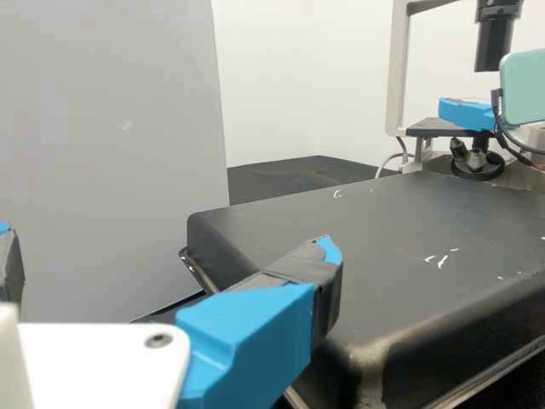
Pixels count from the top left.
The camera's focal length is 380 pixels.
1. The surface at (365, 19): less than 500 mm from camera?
no
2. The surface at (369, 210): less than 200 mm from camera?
no
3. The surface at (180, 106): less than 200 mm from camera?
no
